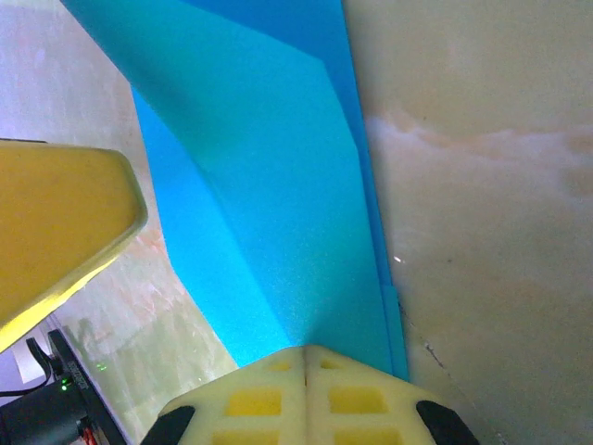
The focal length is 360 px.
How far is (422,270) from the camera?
66 millimetres

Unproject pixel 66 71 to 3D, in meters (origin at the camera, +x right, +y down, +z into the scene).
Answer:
(-0.119, -0.077, 0.182)

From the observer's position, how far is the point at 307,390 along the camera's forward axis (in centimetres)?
6.9

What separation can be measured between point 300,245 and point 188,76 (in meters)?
0.06

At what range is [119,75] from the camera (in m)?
0.14

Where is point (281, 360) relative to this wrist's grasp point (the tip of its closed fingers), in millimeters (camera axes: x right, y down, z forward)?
(-6, -5, -11)

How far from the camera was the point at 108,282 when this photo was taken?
0.22 metres

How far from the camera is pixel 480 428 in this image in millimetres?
65

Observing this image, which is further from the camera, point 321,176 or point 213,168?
point 213,168

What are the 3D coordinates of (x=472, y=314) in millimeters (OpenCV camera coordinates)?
(30, 16, 61)

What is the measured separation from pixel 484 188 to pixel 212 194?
0.242 feet

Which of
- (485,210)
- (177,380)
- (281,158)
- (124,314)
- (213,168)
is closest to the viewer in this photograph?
(485,210)

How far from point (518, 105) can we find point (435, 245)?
0.083ft

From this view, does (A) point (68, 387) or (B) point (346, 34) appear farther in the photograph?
(A) point (68, 387)

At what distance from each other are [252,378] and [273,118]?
0.06 metres

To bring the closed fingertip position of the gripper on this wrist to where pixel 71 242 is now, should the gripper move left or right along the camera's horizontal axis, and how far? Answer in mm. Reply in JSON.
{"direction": "left", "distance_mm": 39}

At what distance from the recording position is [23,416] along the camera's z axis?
0.32 m

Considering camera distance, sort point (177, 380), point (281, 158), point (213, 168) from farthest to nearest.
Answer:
point (177, 380), point (213, 168), point (281, 158)

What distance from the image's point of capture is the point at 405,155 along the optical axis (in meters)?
0.06

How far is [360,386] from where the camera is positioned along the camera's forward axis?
0.07 metres

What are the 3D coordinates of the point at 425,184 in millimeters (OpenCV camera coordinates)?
(22, -7, 62)

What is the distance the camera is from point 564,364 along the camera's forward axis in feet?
0.17

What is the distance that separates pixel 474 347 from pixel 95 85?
0.17m

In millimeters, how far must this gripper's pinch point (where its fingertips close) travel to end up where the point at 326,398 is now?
27

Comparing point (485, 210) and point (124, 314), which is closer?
point (485, 210)

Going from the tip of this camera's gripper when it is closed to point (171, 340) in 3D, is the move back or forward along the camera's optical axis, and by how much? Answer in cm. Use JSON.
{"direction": "forward", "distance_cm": 7.2}
